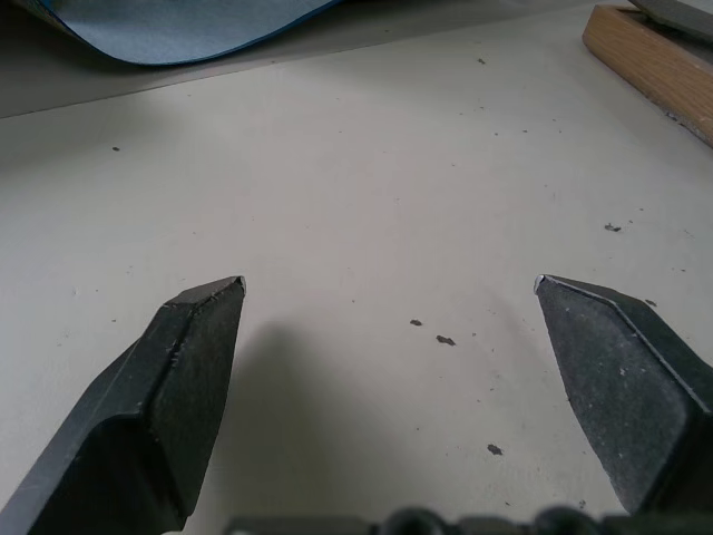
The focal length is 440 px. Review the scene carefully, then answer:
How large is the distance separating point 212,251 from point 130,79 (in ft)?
0.351

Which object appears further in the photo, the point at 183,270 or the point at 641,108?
the point at 641,108

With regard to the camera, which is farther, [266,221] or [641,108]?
[641,108]

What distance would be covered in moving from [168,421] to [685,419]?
0.238 ft

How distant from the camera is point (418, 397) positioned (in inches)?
4.08

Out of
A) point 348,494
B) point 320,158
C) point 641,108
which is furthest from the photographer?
point 641,108

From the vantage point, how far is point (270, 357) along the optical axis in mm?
107

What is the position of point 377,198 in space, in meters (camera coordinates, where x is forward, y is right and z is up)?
(0.148, 0.007, 0.024)

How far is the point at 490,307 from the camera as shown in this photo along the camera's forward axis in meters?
0.123

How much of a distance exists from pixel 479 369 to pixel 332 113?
120 mm

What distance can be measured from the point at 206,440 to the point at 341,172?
4.10 inches

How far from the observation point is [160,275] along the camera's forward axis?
12.0 centimetres

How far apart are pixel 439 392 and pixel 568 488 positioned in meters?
0.033

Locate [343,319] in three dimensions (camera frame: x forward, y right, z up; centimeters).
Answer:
(11.7, -0.3, -1.3)

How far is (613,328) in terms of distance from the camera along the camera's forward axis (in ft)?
0.247

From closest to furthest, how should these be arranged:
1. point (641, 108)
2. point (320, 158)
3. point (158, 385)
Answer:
1. point (158, 385)
2. point (320, 158)
3. point (641, 108)

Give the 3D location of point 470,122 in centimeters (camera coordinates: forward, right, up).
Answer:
(18.7, 4.8, 6.3)

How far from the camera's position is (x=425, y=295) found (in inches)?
4.87

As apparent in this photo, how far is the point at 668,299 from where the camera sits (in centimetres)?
13.0

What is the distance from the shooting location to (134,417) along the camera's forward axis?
0.058 m

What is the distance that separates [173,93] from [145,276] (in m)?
0.097

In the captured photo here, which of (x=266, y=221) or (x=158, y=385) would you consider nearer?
(x=158, y=385)

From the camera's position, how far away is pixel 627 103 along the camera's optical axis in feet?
0.708
